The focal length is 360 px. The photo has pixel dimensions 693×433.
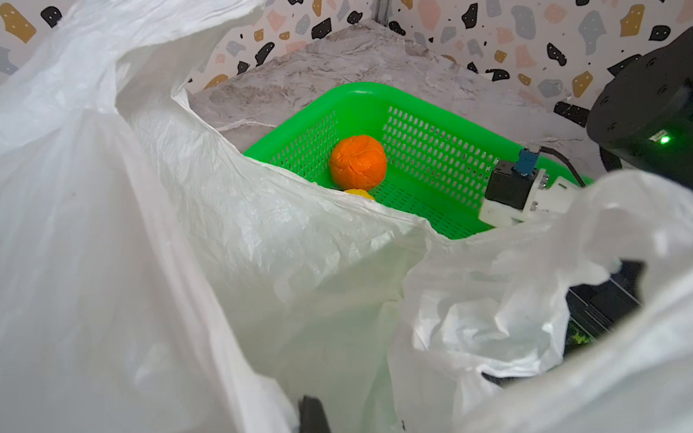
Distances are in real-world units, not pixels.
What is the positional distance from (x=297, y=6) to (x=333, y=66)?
0.128 meters

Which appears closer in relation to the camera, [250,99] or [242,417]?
[242,417]

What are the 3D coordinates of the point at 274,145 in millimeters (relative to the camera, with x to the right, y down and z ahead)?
(-80, -72, 382)

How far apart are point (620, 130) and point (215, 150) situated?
0.233 m

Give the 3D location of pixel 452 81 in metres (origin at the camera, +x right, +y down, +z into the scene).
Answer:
(0.186, -0.227, 0.671)

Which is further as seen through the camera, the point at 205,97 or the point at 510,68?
the point at 510,68

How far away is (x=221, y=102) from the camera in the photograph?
565mm

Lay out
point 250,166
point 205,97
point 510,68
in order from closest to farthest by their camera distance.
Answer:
1. point 250,166
2. point 205,97
3. point 510,68

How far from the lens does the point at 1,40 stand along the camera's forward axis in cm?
37.0

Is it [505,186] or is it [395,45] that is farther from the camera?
[395,45]

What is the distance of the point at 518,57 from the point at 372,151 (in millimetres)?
421

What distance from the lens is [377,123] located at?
0.481 meters

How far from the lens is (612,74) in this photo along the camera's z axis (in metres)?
0.619

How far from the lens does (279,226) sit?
0.756ft

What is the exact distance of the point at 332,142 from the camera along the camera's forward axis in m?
0.466

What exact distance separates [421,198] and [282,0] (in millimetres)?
427

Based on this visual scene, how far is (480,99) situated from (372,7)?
0.346 m

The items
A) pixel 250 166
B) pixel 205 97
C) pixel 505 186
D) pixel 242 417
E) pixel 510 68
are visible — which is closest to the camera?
pixel 242 417

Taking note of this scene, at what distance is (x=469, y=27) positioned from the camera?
28.56 inches

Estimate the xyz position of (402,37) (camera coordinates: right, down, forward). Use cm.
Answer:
(10.9, -34.2, 74.9)

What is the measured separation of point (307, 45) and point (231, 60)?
164 mm

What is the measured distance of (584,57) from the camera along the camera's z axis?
0.630m

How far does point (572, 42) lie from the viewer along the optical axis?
0.631m
